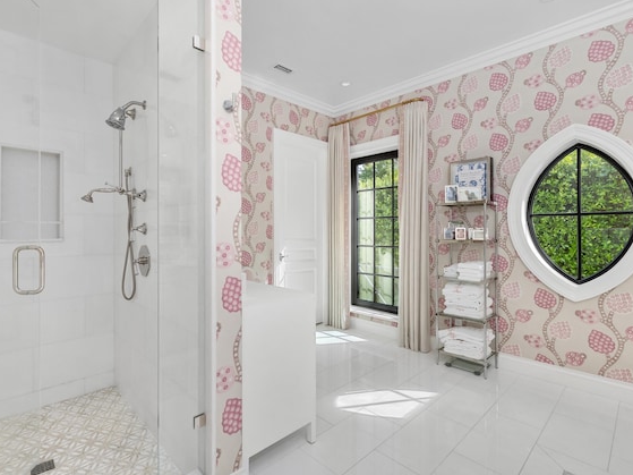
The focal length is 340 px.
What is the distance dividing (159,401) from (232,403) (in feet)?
1.03

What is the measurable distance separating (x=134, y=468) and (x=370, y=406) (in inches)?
55.3

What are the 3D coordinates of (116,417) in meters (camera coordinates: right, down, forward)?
(-1.04, 0.93, 1.72)

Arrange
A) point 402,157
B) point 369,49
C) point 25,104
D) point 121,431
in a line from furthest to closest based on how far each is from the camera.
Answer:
point 402,157 → point 369,49 → point 121,431 → point 25,104

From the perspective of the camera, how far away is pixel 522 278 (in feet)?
9.27

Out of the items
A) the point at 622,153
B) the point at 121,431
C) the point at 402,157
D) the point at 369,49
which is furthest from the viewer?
the point at 402,157

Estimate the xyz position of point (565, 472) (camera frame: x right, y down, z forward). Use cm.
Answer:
(117, 110, 166)

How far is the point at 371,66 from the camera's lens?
3119 mm

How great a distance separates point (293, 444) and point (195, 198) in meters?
1.41

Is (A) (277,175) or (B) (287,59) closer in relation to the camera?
(B) (287,59)

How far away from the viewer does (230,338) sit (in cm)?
149

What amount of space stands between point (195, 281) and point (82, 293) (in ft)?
2.02

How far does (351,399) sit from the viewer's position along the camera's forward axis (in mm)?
2356

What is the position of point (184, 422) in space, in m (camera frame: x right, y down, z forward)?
(-0.58, 0.80, 1.46)

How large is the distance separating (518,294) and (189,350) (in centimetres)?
260

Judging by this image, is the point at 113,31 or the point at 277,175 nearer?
the point at 113,31

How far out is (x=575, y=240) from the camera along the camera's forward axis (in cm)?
277

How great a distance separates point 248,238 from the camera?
337 centimetres

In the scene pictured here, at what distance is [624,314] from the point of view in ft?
7.92

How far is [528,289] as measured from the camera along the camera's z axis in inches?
110

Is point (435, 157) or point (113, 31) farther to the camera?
point (435, 157)

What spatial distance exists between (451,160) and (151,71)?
2640 millimetres

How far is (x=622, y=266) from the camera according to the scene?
2415 millimetres
